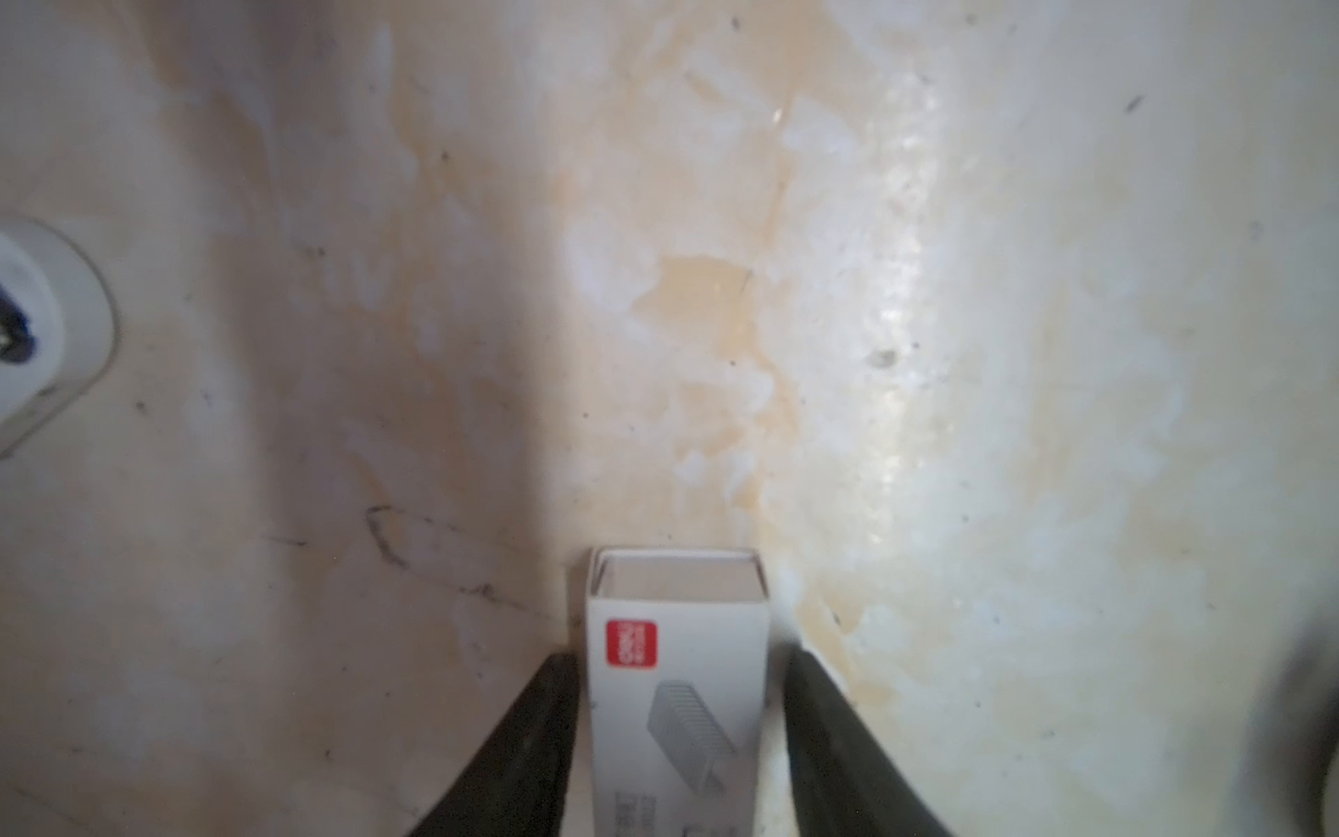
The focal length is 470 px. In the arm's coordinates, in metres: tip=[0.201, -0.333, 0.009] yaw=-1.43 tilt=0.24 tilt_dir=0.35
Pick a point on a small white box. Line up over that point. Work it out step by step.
Small white box: at (677, 724)
Where the gripper would land: (674, 686)
Offset right in the picture ≈ 0.001 m
Offset up in the picture ≈ 0.002 m
Picture right, in the arm's axes = (cos(yaw), sin(yaw)) = (cos(-1.43), sin(-1.43)) = (0.140, -0.990)
Picture up, in the arm's axes = (-sin(yaw), cos(yaw)) = (0.990, 0.140)
Move = offset right * picture right + offset up * picture up = 0.001 * (0.140, -0.990) + 0.002 * (0.990, 0.140) = (0.002, -0.001) m
Target = tip + move = (0.201, -0.333) + (0.002, -0.001) = (0.203, -0.334) m
Distance to move = sqrt(0.002^2 + (-0.001)^2) = 0.002 m
Lined up to begin with (within 0.02 m)? 0.002 < 0.02, so yes
